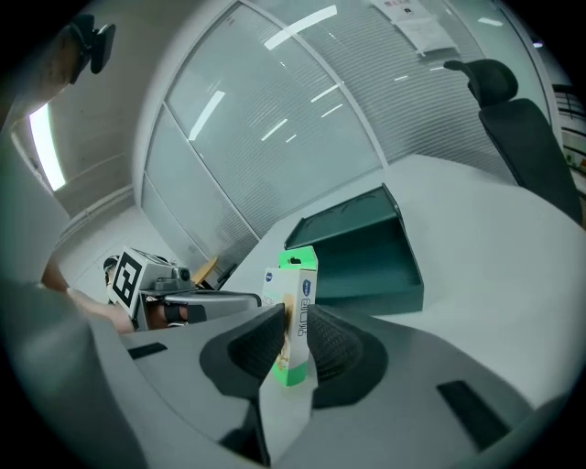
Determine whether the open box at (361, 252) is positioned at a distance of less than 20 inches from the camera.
yes
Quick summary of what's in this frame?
A gripper is holding a small carton over a white table with an open box on it, with glass partitions, an office chair and part of a person holding another device around it.
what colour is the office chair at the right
The office chair is black.
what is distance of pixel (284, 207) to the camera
41 inches
